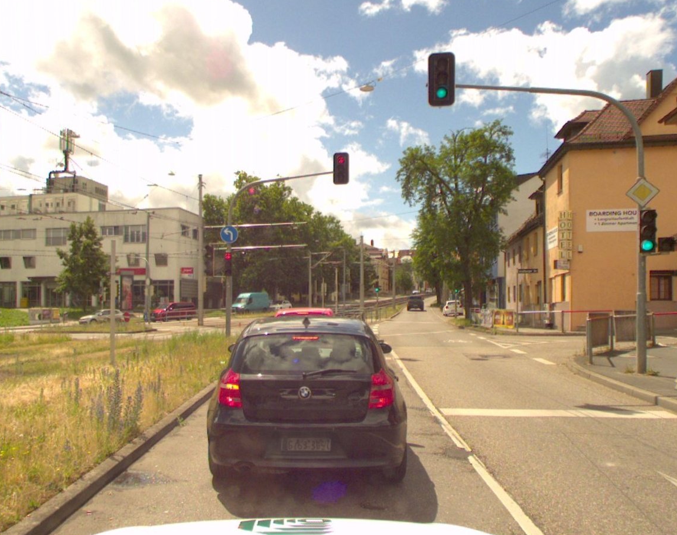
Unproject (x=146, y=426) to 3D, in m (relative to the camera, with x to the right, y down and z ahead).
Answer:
(-2.26, 1.83, 6.35)

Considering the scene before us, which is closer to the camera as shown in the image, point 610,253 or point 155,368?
point 155,368

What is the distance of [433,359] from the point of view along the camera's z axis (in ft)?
51.4

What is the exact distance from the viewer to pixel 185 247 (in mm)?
69274

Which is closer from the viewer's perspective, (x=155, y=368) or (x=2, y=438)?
(x=2, y=438)

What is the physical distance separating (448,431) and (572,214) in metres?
23.1

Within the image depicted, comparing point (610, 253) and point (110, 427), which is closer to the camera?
point (110, 427)

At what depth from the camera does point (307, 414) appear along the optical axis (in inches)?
172

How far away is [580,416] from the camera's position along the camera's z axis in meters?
7.91

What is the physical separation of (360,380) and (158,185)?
742 inches

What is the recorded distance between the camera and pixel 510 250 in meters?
45.0

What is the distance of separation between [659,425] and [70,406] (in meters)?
7.51

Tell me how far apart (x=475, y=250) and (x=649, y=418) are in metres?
29.9

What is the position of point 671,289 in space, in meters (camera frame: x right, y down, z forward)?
(14.59, 1.09, 27.41)

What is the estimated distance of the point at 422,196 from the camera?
133 feet

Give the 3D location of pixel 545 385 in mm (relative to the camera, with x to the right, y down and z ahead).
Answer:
(3676, 2149, 10807)

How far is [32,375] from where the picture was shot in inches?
421

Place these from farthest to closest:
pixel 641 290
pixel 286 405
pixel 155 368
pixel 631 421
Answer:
pixel 641 290 > pixel 155 368 > pixel 631 421 > pixel 286 405

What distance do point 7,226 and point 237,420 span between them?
3123 inches

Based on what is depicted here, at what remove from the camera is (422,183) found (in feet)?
131

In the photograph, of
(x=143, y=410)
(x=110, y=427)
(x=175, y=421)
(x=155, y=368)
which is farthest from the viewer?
(x=155, y=368)

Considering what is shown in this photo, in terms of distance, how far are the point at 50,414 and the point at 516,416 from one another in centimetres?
600

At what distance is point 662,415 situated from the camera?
8.13 meters
